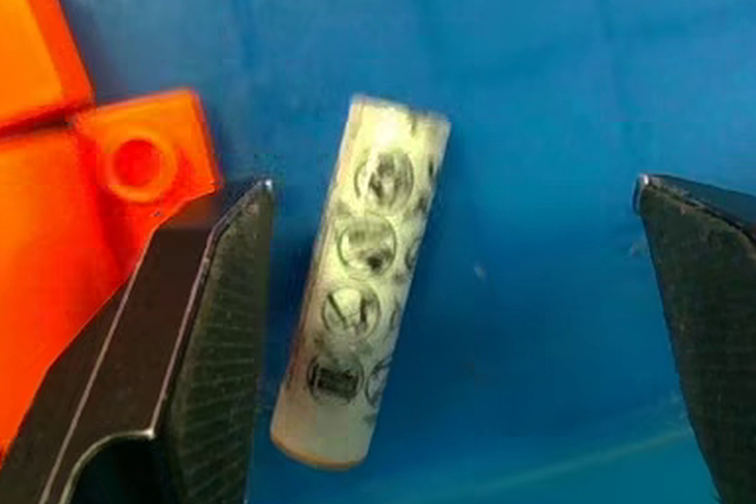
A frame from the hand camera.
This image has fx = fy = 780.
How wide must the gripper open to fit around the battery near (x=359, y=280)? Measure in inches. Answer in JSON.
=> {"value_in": 0.6}
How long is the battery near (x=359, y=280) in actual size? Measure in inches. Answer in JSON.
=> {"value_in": 2.1}
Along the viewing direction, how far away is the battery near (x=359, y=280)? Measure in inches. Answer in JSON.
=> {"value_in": 4.3}
